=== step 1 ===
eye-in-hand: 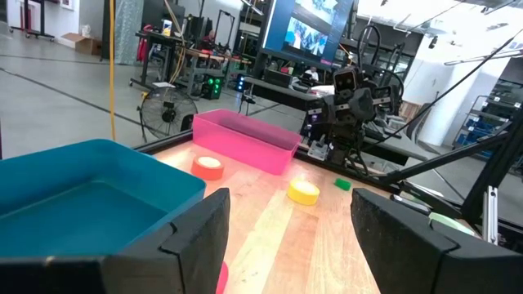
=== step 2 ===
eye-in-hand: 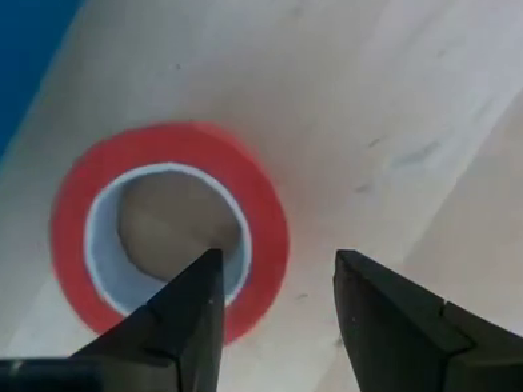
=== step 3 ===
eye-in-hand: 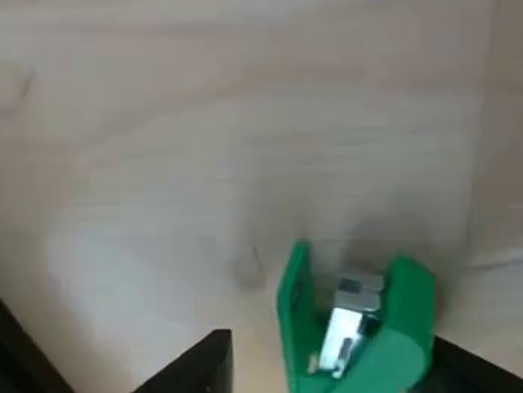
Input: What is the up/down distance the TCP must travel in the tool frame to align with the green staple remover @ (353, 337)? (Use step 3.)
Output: up by 1.1 centimetres
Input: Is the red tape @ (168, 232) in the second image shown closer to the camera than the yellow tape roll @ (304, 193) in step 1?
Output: yes
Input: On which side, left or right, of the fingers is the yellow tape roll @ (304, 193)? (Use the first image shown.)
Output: right
